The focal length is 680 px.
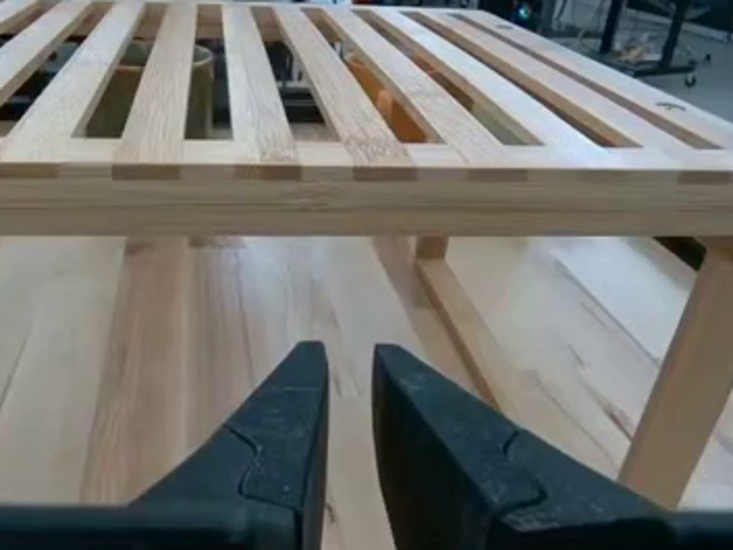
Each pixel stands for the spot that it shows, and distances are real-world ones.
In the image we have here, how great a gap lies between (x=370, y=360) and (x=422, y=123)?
0.709 ft

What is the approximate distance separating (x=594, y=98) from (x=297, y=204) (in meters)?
0.124

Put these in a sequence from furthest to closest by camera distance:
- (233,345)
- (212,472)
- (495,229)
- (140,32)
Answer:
(233,345)
(140,32)
(495,229)
(212,472)

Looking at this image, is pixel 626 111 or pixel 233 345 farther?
pixel 233 345

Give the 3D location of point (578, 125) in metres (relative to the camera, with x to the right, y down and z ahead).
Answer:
(0.066, -0.048, 0.222)

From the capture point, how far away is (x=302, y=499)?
0.209 feet

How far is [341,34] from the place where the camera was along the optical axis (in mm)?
310

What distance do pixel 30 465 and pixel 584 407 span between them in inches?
10.77

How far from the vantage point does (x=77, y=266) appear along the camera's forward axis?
44.3cm

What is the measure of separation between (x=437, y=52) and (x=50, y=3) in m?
0.201

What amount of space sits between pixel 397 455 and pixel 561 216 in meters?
0.106

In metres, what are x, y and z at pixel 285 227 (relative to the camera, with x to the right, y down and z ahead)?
(-0.020, -0.012, 0.163)

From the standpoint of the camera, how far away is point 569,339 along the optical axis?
1.408ft

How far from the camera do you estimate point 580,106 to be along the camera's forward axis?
22.2 cm

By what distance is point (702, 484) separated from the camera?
0.323m

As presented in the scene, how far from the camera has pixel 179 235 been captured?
0.158 m

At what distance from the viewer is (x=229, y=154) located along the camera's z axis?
0.157 m

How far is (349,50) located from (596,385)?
229mm

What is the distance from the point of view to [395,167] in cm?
16.2

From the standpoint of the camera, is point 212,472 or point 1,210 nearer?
point 212,472

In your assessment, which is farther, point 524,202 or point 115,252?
point 115,252

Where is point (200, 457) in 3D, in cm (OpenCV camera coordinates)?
(-1.7, 1.9, 6.8)

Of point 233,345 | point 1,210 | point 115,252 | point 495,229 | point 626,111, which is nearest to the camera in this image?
point 1,210
